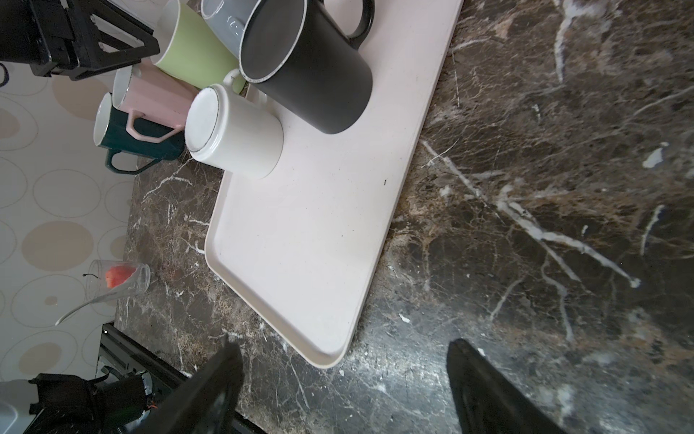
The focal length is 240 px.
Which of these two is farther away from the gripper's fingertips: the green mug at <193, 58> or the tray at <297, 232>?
the green mug

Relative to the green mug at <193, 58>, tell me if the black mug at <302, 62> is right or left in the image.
right

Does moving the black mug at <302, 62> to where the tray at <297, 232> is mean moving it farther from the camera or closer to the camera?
farther

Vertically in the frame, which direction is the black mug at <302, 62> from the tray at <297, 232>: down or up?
up

